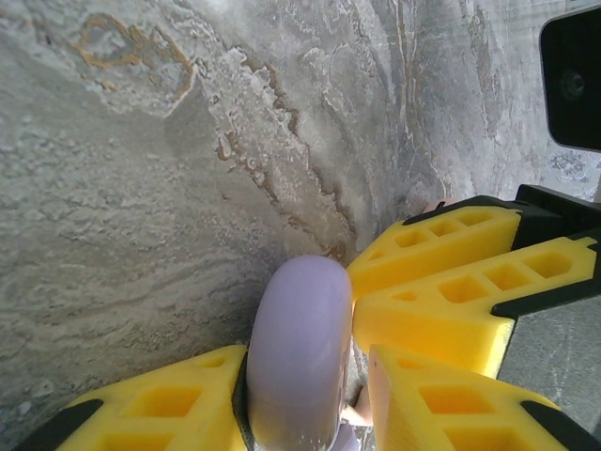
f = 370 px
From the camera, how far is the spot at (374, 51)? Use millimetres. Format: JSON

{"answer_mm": 130}

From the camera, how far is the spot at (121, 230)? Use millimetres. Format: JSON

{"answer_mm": 69}

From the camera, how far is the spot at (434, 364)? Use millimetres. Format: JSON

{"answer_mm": 77}

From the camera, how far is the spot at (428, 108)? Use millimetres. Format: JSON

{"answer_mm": 177}

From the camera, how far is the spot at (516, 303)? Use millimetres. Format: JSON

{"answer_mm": 85}

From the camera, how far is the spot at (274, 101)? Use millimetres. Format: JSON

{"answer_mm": 96}

